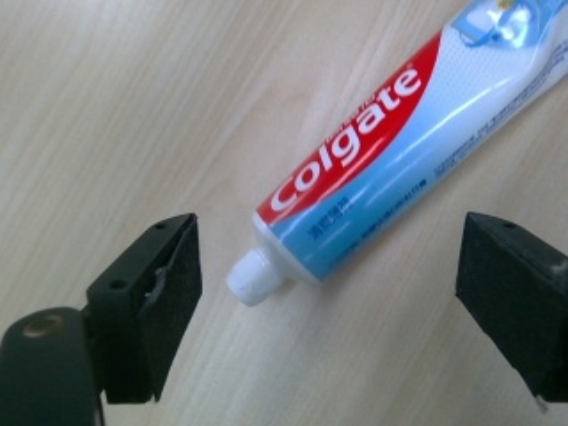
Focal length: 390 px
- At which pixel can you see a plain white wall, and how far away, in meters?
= Not found.
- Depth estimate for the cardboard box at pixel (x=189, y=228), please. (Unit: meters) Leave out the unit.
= Can't see any cardboard box.
- Where in the image do you see a tube, and how far from the camera (in meters)?
= (x=412, y=151), 0.130 m
